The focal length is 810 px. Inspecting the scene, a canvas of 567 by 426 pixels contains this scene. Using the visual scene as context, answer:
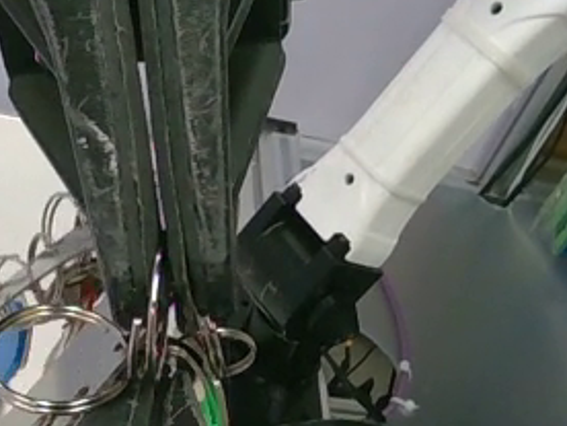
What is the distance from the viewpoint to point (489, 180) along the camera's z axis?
85.2cm

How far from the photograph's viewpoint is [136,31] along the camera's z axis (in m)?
0.117

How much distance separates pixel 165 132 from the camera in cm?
11.4

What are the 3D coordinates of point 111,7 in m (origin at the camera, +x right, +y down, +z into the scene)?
(-0.024, -0.028, 0.113)

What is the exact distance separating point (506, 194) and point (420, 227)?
0.115 m

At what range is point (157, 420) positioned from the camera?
0.361ft

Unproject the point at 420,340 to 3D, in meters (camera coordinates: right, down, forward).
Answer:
(0.111, 0.106, 0.680)

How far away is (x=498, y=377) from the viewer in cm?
67.3

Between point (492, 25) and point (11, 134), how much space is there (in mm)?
437

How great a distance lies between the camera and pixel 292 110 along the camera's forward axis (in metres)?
0.826

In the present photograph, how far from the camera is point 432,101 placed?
0.474 metres

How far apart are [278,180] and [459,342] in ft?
0.733

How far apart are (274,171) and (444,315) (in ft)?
0.681

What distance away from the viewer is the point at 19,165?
68.7cm

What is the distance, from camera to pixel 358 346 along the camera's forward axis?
0.639 meters

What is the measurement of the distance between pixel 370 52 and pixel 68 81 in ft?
2.297

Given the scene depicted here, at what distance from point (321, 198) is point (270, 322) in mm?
92

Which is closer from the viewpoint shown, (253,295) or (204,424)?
(204,424)

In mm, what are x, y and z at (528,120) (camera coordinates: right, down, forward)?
(228, -85, 807)
